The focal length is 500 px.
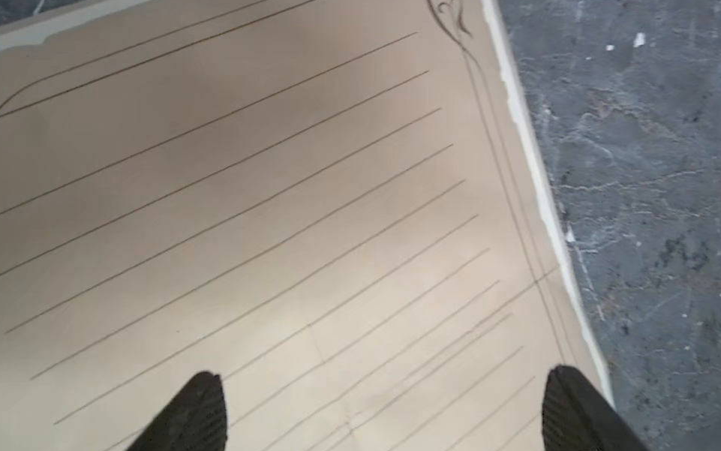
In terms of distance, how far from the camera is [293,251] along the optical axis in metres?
0.15

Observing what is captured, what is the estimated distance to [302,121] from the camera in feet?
0.47

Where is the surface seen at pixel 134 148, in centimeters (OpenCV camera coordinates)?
(-5.7, -1.9, 12.9)

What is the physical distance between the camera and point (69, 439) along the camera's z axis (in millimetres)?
138

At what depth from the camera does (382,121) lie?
151 mm

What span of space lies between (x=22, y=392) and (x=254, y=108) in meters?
0.08

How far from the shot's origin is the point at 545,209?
180 mm

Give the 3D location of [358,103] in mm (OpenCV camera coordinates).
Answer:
(0, -35, 148)

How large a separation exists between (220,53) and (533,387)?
15.0 cm

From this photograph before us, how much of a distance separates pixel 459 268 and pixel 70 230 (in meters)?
0.11

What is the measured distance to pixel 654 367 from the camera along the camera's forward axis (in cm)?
21.4

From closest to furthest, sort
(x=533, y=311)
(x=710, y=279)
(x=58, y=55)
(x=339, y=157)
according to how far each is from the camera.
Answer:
(x=58, y=55) < (x=339, y=157) < (x=533, y=311) < (x=710, y=279)

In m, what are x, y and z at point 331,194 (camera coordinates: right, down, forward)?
(-0.008, -0.010, 0.150)

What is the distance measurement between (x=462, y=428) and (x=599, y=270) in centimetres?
7.5

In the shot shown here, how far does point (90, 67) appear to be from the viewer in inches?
4.78

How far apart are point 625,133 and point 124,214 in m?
0.17

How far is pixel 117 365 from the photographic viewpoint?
0.453 ft

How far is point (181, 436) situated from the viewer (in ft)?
0.29

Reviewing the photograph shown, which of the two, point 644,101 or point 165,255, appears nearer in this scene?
point 165,255

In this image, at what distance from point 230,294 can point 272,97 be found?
0.05 meters

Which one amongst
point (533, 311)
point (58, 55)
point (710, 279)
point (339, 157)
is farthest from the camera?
point (710, 279)

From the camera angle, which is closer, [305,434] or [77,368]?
[77,368]

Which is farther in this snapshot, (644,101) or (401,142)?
(644,101)
